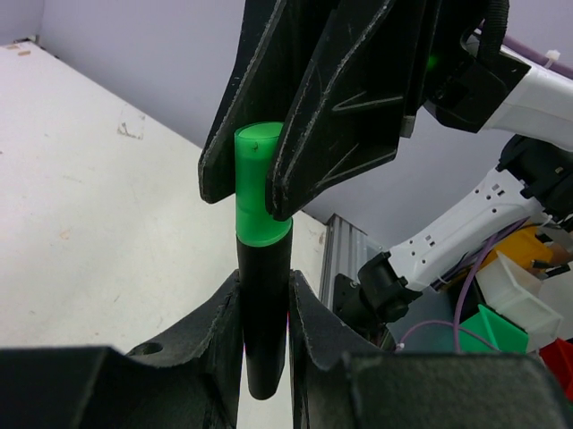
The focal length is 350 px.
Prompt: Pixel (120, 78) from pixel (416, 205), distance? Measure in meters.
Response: approximately 0.70 meters

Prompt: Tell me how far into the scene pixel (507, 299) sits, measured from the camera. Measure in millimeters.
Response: approximately 735 millimeters

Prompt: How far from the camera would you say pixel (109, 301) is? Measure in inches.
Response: approximately 16 inches

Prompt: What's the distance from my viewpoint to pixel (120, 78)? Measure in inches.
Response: approximately 29 inches

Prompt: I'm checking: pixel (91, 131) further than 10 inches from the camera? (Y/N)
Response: Y

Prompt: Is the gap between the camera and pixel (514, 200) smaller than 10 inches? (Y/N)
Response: N

